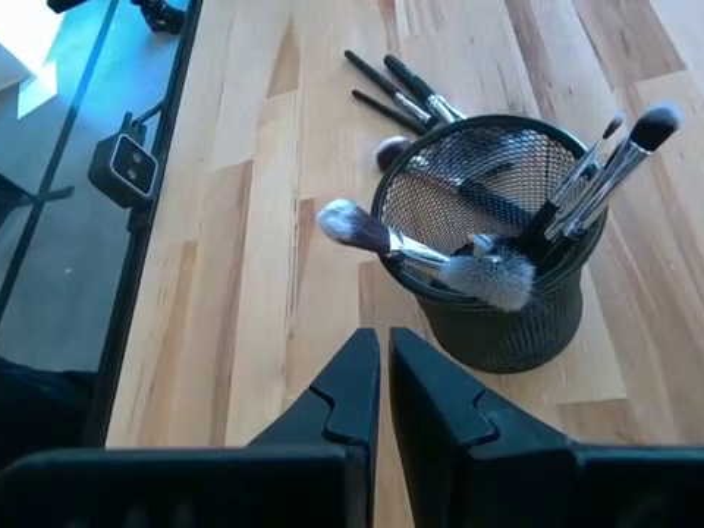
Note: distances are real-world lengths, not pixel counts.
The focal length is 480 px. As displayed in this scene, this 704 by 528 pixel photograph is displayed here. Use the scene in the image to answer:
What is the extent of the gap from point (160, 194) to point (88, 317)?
4.470 ft

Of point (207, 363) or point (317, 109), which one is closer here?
point (207, 363)

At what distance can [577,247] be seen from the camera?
168 millimetres

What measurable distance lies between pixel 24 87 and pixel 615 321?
3.28 m

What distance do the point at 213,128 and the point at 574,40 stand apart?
0.31 metres

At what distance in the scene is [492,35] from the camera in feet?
1.21

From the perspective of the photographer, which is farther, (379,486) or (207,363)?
(207,363)

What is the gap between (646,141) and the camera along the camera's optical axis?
136mm

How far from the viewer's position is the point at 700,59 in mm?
296

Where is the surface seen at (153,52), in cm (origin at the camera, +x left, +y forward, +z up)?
(97.2, 227.7, 103.7)

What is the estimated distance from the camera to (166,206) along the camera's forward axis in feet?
1.34

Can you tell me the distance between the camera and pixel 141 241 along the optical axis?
397 mm

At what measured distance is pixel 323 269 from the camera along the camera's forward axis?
1.050 feet

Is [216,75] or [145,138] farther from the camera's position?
[216,75]

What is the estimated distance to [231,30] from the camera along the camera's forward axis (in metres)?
0.51

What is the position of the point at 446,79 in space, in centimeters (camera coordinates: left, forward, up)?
(-7.2, 36.2, 14.1)

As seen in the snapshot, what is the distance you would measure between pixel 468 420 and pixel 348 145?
0.32m
